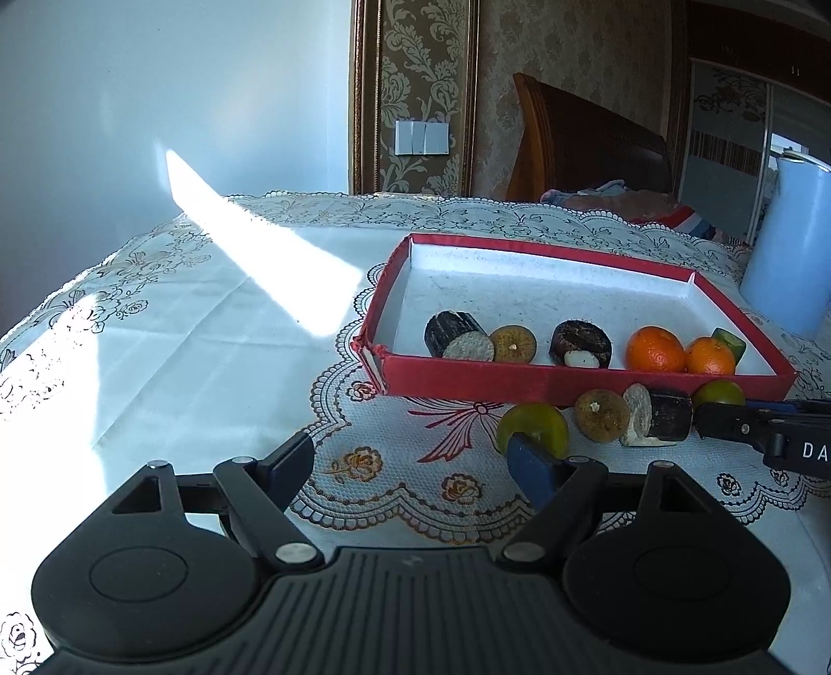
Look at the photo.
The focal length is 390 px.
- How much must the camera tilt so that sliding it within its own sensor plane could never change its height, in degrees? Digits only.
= 57
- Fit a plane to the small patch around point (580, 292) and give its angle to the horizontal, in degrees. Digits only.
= 3
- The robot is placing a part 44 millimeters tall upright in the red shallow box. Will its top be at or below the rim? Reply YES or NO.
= NO
